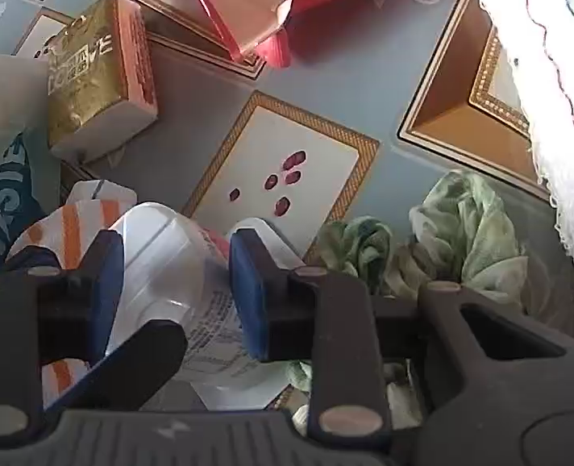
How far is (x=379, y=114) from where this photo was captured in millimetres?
221

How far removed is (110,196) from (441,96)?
13.8 cm

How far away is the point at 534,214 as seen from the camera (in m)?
0.182

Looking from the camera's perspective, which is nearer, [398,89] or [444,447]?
[444,447]

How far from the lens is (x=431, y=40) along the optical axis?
0.714 ft

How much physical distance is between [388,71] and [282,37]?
4.5 cm

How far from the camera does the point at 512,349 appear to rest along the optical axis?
8.4 centimetres

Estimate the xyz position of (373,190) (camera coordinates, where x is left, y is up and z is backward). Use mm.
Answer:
(-31, 14, -214)

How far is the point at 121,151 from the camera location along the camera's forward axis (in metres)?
0.284

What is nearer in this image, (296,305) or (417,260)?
(296,305)

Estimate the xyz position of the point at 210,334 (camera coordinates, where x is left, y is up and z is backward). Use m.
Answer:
(0.017, -0.024, -0.139)

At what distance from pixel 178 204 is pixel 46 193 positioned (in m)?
0.072

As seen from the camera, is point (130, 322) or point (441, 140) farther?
point (441, 140)

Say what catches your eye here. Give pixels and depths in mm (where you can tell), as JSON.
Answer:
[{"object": "orange-striped cloth", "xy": [76, 225]}, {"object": "gold tissue box", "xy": [97, 78], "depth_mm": 265}, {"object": "crumpled green cloth", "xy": [463, 233], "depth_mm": 171}, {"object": "roll", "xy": [165, 257], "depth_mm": 135}]

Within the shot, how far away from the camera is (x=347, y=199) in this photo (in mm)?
219

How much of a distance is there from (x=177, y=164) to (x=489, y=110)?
13.7 cm

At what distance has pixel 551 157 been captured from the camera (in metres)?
0.144

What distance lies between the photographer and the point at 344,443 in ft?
0.207
